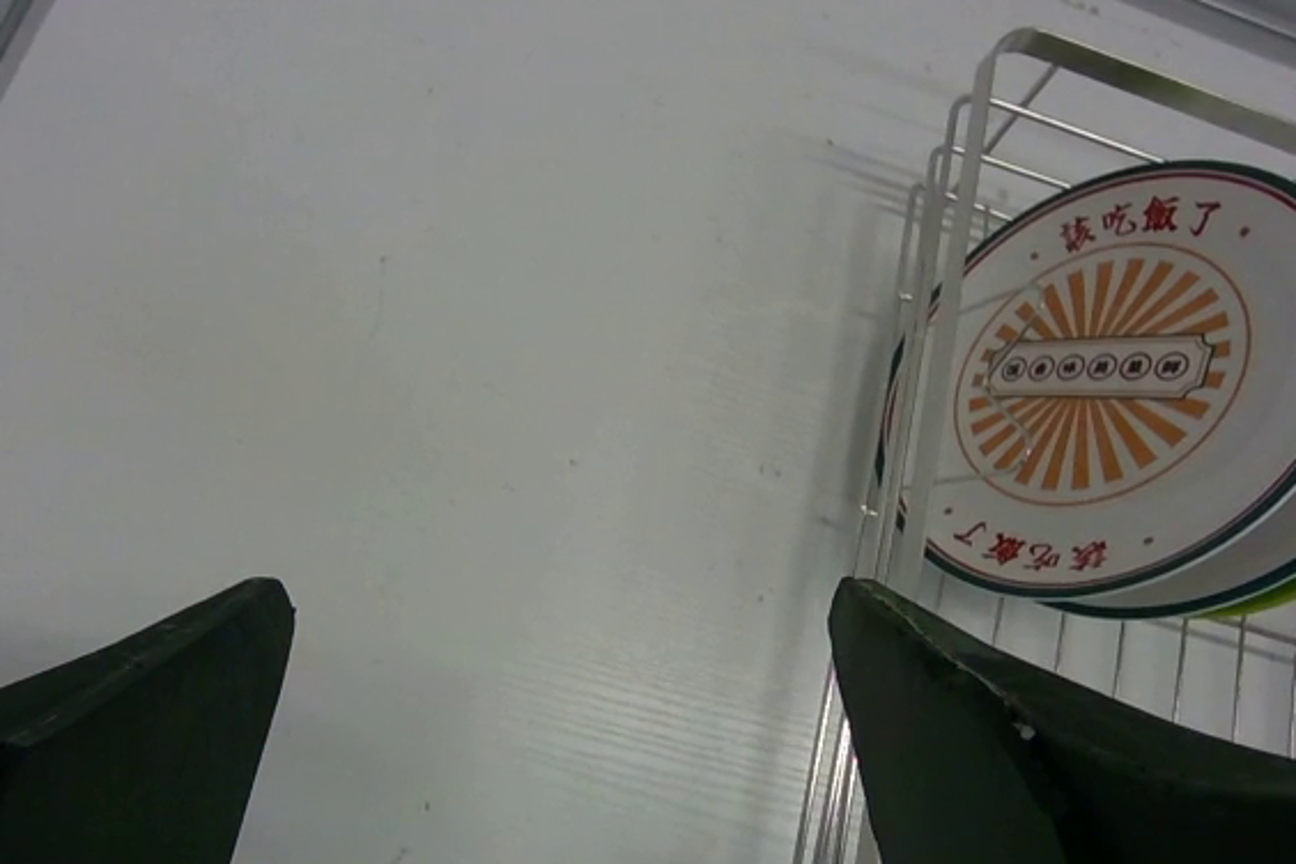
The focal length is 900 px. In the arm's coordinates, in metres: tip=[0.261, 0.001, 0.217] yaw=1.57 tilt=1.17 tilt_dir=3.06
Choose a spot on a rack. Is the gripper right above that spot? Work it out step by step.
Rack: at (1244, 699)
Where the gripper would land: (475, 691)
Error right in the image ~ 0.360 m
Error up in the image ~ -0.004 m
Image right, in the arm's axes = (cos(yaw), sin(yaw)) = (cos(1.57), sin(1.57)) = (0.001, 1.000)
Image up, in the arm's axes = (-sin(yaw), cos(yaw)) = (-1.000, 0.001)
Move = error right * image right + error up * image up = 0.360 * (0.001, 1.000) + (-0.004) * (-1.000, 0.001) = (0.004, 0.360) m
Target = tip + move = (0.261, 0.001) + (0.004, 0.360) = (0.265, 0.361) m
Distance to move = sqrt(0.004**2 + 0.360**2) = 0.360 m
Lined up (within 0.02 m)? 0.360 >= 0.02, so no
